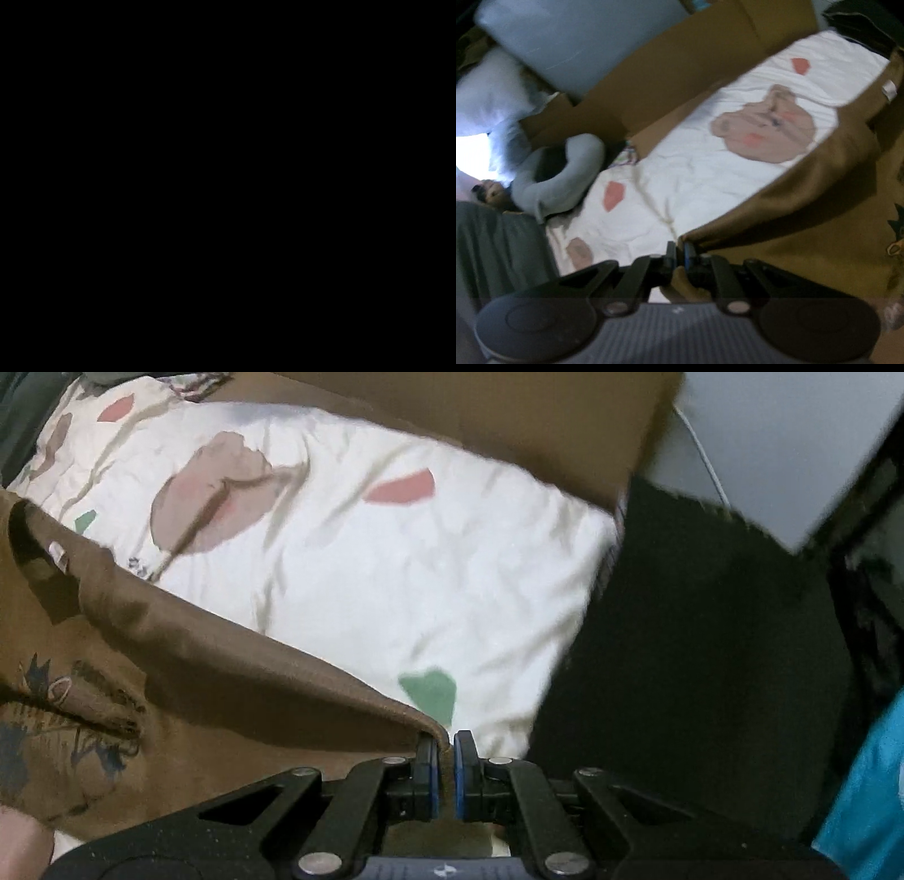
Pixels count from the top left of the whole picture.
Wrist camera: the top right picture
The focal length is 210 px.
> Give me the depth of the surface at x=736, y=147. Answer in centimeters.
37.6 centimeters
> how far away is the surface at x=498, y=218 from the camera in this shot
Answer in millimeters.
400 millimeters
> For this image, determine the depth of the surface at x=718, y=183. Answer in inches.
14.5 inches
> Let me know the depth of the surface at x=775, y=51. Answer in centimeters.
43.5 centimeters
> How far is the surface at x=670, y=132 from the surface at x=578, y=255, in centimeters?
40.4 centimeters
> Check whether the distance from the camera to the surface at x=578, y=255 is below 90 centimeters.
yes
